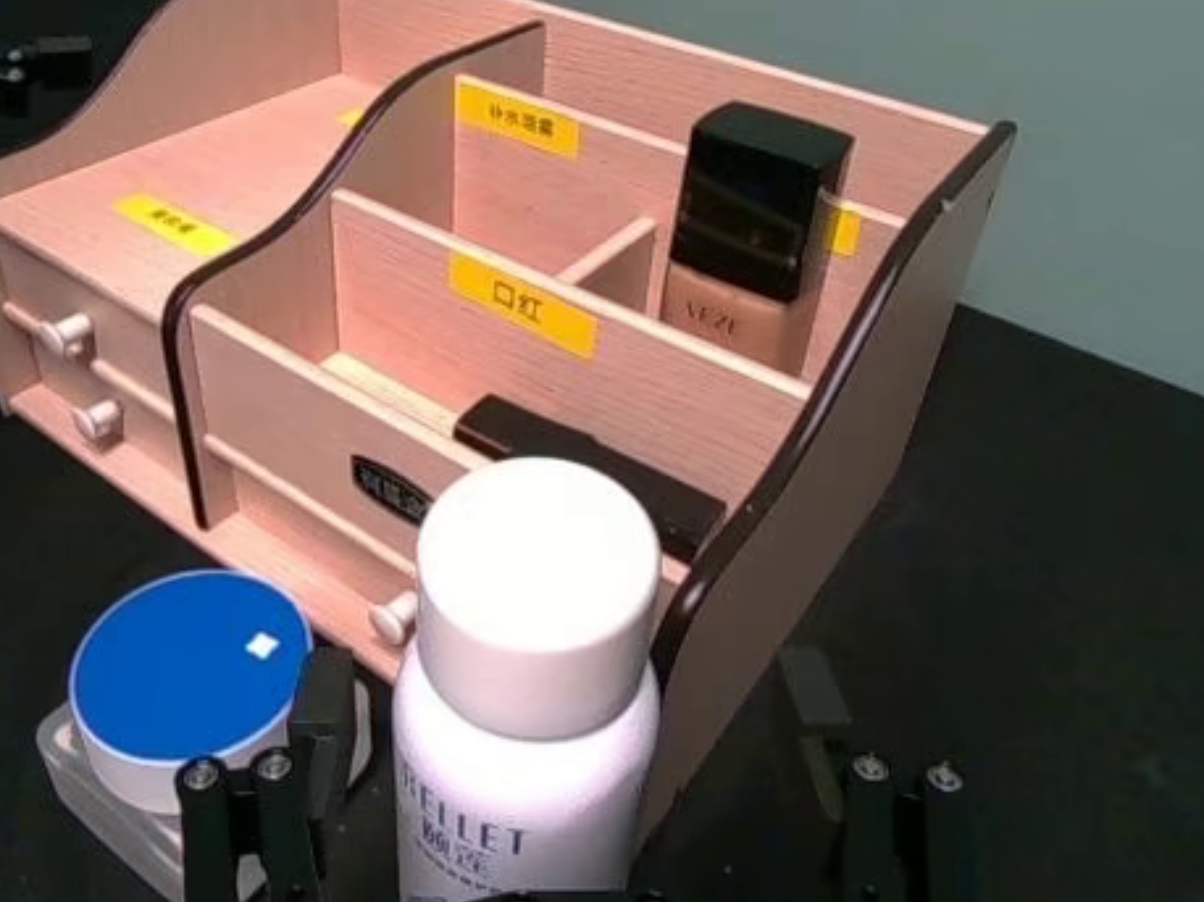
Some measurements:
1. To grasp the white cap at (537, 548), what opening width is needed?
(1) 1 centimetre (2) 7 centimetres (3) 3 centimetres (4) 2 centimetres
(3)
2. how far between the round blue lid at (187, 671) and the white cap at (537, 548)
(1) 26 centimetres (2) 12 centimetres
(2)
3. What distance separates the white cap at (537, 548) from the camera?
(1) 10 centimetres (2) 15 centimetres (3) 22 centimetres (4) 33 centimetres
(2)
